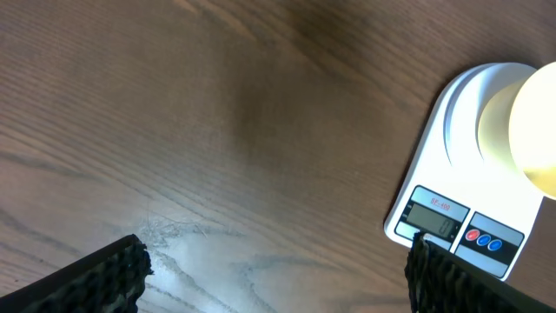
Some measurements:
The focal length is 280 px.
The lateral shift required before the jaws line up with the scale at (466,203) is 192mm to the right.
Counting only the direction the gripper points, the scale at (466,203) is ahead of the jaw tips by 168mm.
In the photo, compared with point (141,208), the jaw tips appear lower.
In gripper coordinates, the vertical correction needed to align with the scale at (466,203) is 97mm down.
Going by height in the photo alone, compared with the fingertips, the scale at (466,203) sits higher.
